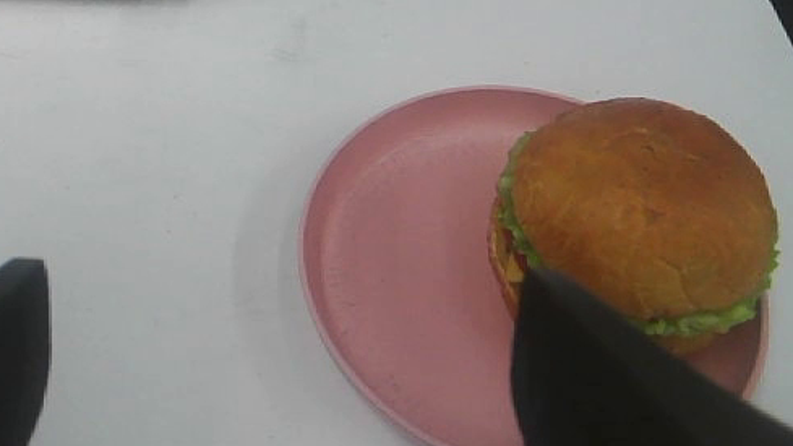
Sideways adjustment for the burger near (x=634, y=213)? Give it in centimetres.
right by 12.6
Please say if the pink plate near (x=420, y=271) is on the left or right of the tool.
right
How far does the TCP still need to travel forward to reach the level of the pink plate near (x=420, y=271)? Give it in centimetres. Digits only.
22.7
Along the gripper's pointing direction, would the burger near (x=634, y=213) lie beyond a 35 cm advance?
no
